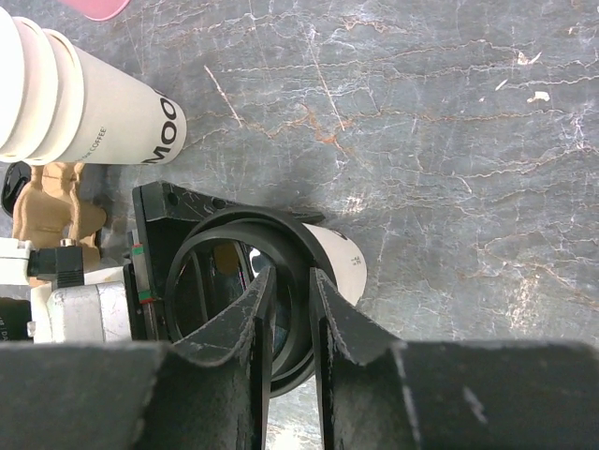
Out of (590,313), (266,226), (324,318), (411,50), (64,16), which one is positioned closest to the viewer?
(324,318)

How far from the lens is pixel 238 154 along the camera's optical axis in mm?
307

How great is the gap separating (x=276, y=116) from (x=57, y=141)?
15.2 cm

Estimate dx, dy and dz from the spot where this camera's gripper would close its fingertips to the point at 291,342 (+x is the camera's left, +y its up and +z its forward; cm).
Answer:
(0.1, -2.5, -0.5)

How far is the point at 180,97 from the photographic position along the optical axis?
332mm

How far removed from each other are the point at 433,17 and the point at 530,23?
0.187ft

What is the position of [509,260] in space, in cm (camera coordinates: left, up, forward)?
(-13.1, -2.1, 22.5)

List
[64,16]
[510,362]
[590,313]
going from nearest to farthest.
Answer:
[510,362] → [590,313] → [64,16]

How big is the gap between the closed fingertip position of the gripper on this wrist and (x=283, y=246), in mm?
13

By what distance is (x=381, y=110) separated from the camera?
0.256 meters

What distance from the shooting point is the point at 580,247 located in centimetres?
20.9

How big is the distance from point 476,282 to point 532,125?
101 mm

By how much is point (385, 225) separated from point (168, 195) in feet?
0.474

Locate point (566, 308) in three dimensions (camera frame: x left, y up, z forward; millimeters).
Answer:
(-158, -49, 213)

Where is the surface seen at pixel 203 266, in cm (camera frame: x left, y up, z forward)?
(4.4, -1.9, 16.9)

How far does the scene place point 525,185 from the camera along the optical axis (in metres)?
0.220

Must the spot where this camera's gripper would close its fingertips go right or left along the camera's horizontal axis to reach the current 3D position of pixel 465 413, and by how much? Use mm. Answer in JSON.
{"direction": "right", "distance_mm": 16}

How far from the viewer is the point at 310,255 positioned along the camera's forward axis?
0.152 meters

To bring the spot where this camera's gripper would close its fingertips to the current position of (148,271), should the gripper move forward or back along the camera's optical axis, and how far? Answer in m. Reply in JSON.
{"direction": "forward", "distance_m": 0.031}

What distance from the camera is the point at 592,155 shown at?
20.6cm

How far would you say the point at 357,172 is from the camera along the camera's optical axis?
26.4 centimetres

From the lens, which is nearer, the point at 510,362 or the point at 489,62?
the point at 510,362

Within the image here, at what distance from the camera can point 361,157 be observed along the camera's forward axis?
0.862 feet

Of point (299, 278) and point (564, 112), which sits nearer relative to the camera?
point (299, 278)

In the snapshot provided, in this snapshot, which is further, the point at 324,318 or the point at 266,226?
the point at 266,226

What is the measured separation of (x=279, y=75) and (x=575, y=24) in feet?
0.628

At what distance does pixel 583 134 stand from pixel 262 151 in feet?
0.696
